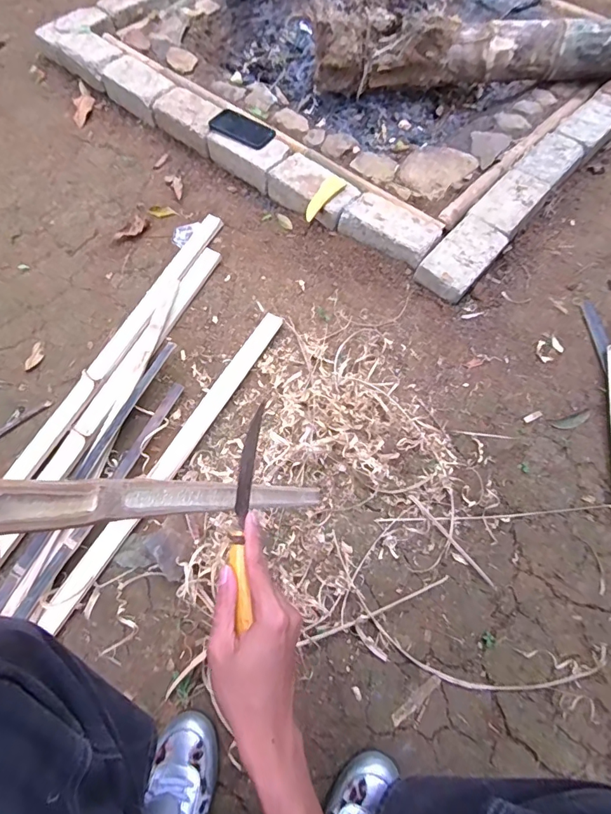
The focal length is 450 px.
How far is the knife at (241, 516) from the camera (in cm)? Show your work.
Edge pixels: (251, 420), (239, 636)
True size across the view ≈ 19.0 cm
Apparent size = √((251 - 239)² + (636 - 420)²) = 216 px
Depth = focal length × true size / apparent size = 450 × 19.0 / 216 = 39.6 cm
